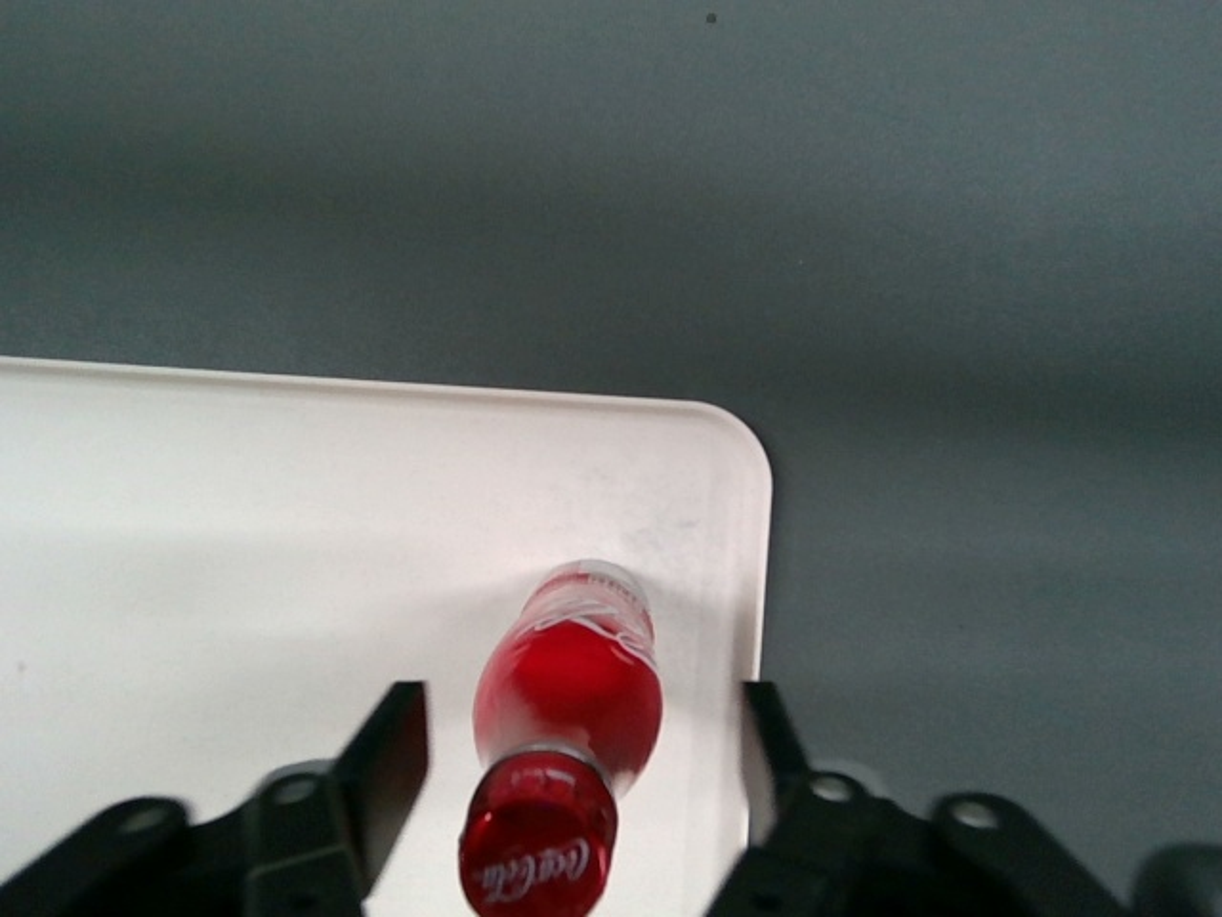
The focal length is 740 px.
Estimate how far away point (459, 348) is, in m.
0.307
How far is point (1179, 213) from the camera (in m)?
0.313
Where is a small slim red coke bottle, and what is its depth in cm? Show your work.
Position in the image: (569, 688)
Edges: (475, 732), (652, 749)
Apparent size = √((652 - 475)² + (749 - 732)²) = 178 px
True size ≈ 4.6 cm
Distance from the camera = focal length × true size / apparent size = 740 × 4.6 / 178 = 19.1 cm
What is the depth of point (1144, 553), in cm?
31.2
